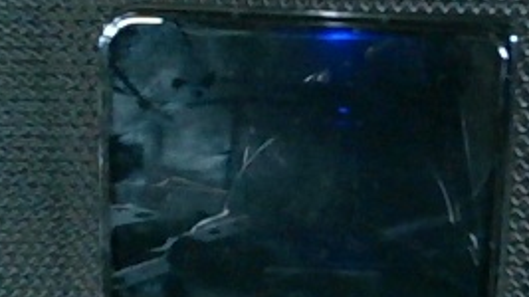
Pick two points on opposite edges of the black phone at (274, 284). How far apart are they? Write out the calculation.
Physical size ≈ 7.0 cm
Endpoints: (107, 284), (492, 284)
Size in pixels = 492 - 107 = 385 px
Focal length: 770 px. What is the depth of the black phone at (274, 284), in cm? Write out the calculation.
Distance = focal length × physical size / size in pixels = 770 × 7.0 / 385 = 14.0 cm
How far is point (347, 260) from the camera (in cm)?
13.9
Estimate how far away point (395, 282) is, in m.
0.139
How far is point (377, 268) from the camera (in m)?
0.139
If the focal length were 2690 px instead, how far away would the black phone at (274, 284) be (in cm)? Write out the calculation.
Distance = focal length × physical size / size in pixels = 2690 × 7.0 / 385 = 48.9 cm
